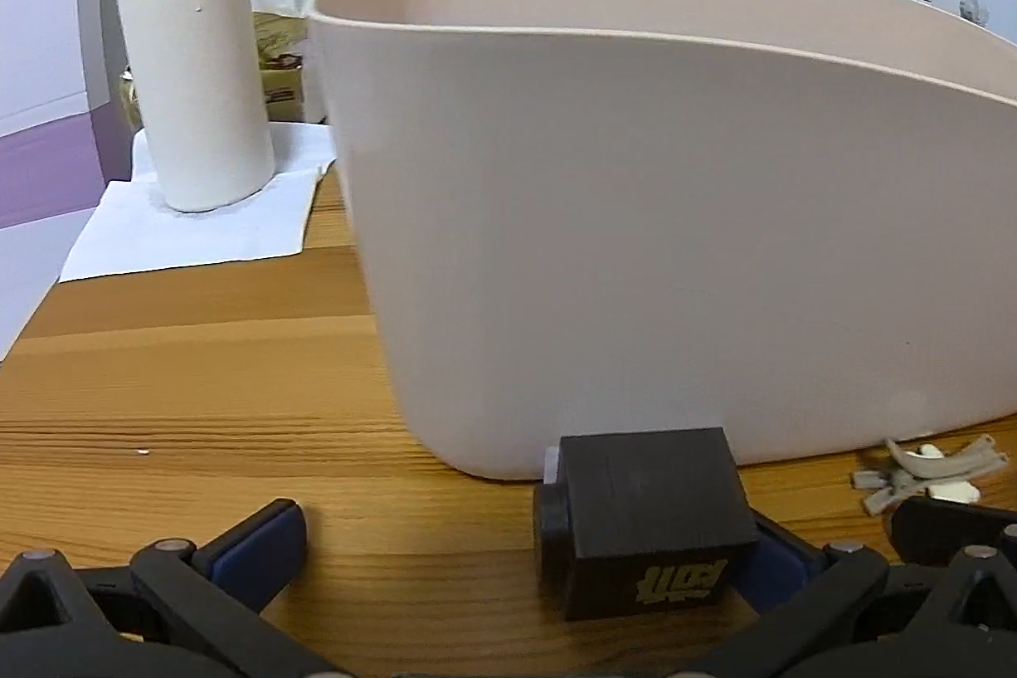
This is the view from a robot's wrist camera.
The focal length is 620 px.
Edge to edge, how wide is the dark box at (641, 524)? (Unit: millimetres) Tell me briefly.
46 mm or so.
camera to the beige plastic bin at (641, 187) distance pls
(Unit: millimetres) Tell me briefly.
The camera is 94 mm from the beige plastic bin at (641, 187).
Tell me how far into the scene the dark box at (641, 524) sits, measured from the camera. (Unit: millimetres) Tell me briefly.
Looks like 120 mm.
